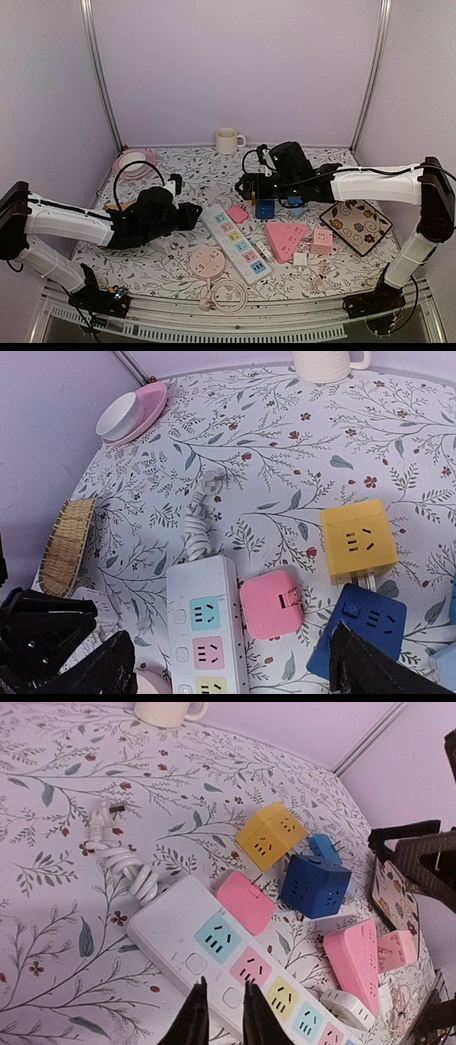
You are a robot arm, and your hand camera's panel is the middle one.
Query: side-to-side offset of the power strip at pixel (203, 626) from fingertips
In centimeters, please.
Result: left 2.7 cm
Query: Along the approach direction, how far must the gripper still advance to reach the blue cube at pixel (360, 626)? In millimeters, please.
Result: 35 mm
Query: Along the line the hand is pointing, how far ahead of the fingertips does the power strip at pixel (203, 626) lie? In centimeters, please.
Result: 10.1 cm
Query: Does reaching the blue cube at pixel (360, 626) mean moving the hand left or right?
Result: right
